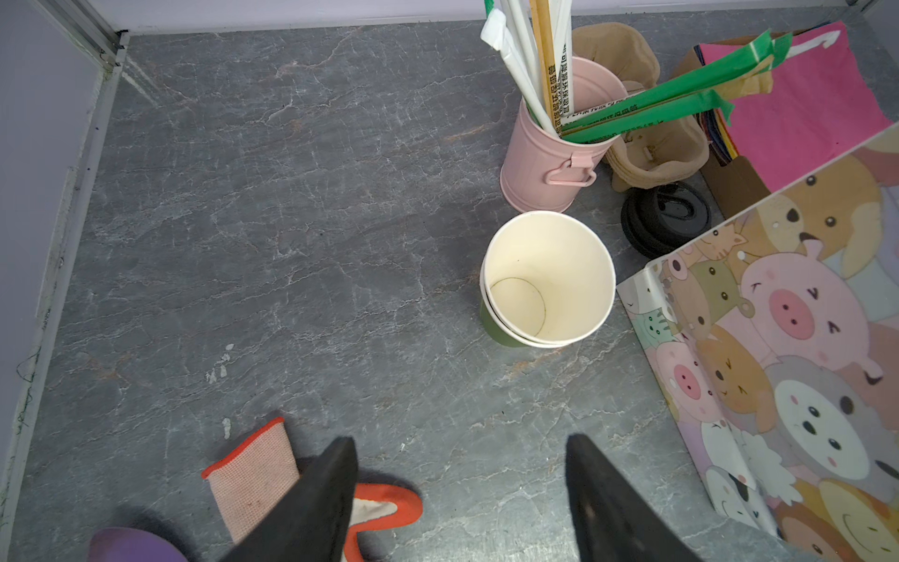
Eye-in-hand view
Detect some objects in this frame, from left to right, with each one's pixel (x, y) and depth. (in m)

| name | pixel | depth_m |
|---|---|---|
| orange and white cloth | [246, 485] | 0.257 |
| pink metal bucket | [540, 171] | 0.299 |
| white paper cup | [548, 278] | 0.290 |
| black plastic lid | [674, 214] | 0.339 |
| green paper-wrapped straw | [695, 103] | 0.206 |
| brown cardboard box | [735, 186] | 0.358 |
| green paper-wrapped straw | [745, 60] | 0.180 |

